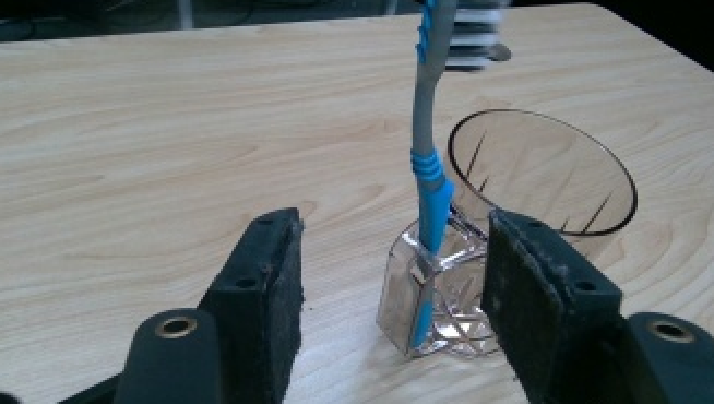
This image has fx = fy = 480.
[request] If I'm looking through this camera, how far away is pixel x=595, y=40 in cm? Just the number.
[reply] 55.6
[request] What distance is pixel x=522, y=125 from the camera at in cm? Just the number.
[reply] 22.2
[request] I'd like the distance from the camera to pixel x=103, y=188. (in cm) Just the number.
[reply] 28.1
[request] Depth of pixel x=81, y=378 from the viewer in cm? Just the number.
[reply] 20.2
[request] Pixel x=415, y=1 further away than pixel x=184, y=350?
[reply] yes
